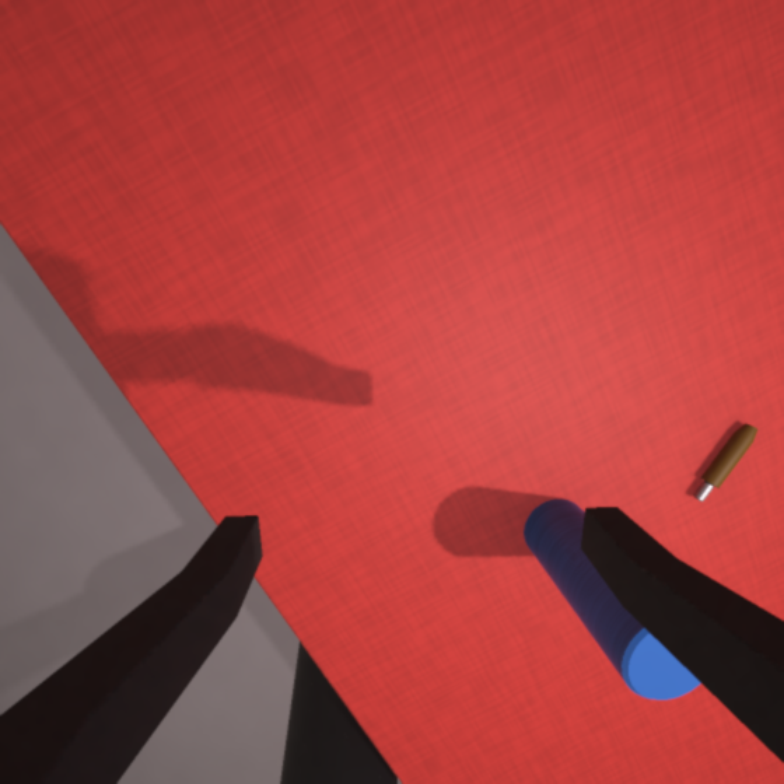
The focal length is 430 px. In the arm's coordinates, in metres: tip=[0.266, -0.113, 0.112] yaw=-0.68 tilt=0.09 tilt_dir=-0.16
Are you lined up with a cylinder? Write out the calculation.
Cylinder: pixel (599, 606)
Where the gripper would land: (389, 428)
Offset right in the picture ~ 0.074 m
Offset up in the picture ~ -0.053 m
Picture right, in the arm's axes = (cos(yaw), sin(yaw)) = (cos(-0.68), sin(-0.68)) = (0.778, -0.629)
Picture up, in the arm's axes = (-sin(yaw), cos(yaw)) = (0.629, 0.778)
Move = offset right * picture right + offset up * picture up = 0.074 * (0.778, -0.629) + (-0.053) * (0.629, 0.778) = (0.024, -0.088) m
Goal = tip + move = (0.266, -0.113) + (0.024, -0.088) = (0.290, -0.201) m
Distance to move = sqrt(0.024**2 + (-0.088)**2) = 0.091 m
Lined up (within 0.02 m)? 0.091 >= 0.02, so no
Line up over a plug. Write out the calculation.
Plug: pixel (725, 461)
Where the gripper would land: (389, 428)
Offset right in the picture ~ 0.179 m
Offset up in the picture ~ -0.025 m
Picture right, in the arm's axes = (cos(yaw), sin(yaw)) = (cos(-0.68), sin(-0.68)) = (0.778, -0.629)
Picture up, in the arm's axes = (-sin(yaw), cos(yaw)) = (0.629, 0.778)
Move = offset right * picture right + offset up * picture up = 0.179 * (0.778, -0.629) + (-0.025) * (0.629, 0.778) = (0.124, -0.132) m
Goal = tip + move = (0.266, -0.113) + (0.124, -0.132) = (0.390, -0.245) m
Distance to move = sqrt(0.124**2 + (-0.132)**2) = 0.181 m
Lined up before moving (within 0.02 m)? 0.181 >= 0.02, so no
